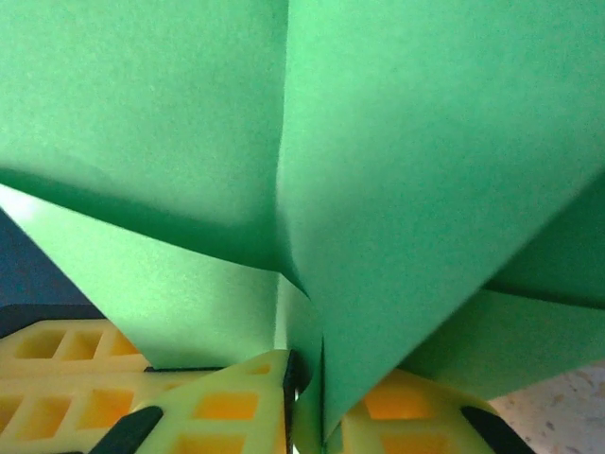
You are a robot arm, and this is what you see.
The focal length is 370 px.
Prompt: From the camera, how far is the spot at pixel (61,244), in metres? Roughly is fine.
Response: ~0.07 metres.

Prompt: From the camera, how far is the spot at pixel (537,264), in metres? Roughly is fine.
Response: ~0.06 metres.

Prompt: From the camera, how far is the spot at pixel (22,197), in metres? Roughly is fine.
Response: ~0.06 metres.

